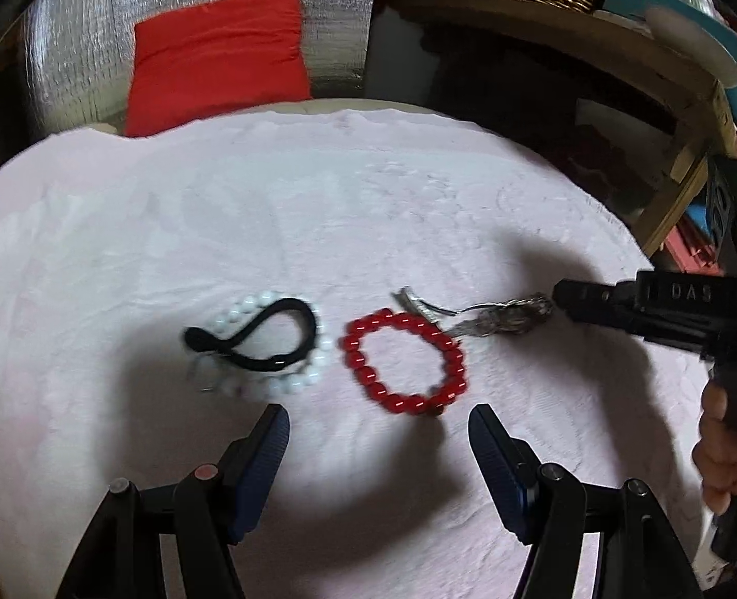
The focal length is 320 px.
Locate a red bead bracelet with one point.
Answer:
(403,360)

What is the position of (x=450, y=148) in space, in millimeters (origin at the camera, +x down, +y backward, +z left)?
(-177, -333, -93)

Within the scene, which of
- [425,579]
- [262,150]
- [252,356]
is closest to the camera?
[425,579]

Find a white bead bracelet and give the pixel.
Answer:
[293, 381]

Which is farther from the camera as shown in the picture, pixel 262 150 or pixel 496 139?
pixel 496 139

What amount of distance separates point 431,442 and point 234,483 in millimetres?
90

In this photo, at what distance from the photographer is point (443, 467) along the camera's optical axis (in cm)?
12.1

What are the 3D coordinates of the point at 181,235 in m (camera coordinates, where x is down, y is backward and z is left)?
(-0.049, -0.198, 0.135)

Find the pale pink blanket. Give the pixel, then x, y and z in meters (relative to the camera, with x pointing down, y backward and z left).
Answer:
[377, 204], at (-0.073, -0.236, -0.006)

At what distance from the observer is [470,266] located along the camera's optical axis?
20.5 cm

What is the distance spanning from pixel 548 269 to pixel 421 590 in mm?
224

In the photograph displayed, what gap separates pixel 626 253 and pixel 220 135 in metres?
0.49

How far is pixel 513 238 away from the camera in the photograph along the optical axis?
233mm

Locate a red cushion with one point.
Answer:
(216, 60)

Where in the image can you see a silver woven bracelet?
(496, 318)

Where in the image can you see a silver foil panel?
[81, 49]

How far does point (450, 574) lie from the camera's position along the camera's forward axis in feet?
0.29

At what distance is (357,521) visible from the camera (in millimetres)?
103

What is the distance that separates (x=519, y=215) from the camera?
25.8cm

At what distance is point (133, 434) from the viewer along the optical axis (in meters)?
0.11

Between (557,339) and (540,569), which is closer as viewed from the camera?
(540,569)

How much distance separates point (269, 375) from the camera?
0.14m

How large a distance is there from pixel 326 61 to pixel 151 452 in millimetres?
921
